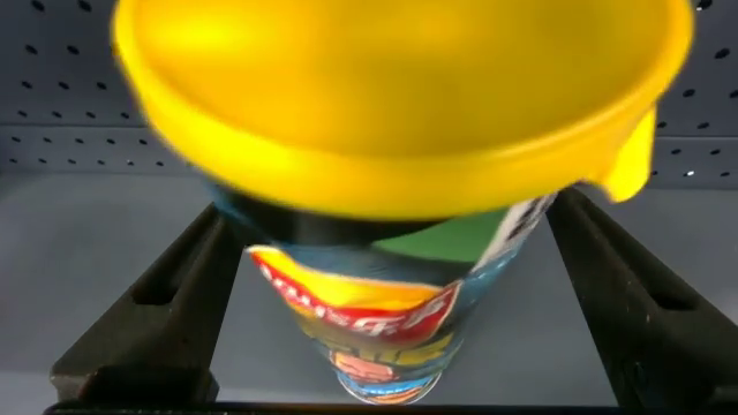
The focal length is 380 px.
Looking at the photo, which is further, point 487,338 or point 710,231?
point 710,231

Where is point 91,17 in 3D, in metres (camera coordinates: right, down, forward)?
(-0.158, -0.108, 0.216)

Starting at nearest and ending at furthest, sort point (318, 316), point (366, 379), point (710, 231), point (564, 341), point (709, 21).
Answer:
point (318, 316)
point (366, 379)
point (709, 21)
point (564, 341)
point (710, 231)

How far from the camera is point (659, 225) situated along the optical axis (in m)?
0.279

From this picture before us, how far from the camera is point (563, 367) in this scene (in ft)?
0.735

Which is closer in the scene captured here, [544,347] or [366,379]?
[366,379]

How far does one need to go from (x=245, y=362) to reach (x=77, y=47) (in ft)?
0.709

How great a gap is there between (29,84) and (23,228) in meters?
0.109

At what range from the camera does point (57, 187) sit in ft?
1.033

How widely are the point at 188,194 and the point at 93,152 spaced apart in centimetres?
8.1

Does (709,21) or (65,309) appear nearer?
(709,21)

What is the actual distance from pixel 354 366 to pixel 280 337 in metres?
0.133

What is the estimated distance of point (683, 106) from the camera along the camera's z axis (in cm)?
23.1

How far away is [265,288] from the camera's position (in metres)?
0.256

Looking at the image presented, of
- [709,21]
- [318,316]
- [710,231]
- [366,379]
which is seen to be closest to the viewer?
[318,316]

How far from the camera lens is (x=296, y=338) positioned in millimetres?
236

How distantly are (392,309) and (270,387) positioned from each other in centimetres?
18.2

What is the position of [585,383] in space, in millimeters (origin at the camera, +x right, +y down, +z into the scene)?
(123, 100, 219)

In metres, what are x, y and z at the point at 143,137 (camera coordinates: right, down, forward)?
(-0.170, -0.053, 0.284)

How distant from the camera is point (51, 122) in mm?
281

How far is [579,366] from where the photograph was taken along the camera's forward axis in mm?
224

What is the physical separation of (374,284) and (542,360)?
0.206 m

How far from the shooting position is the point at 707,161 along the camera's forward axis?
26.5 cm
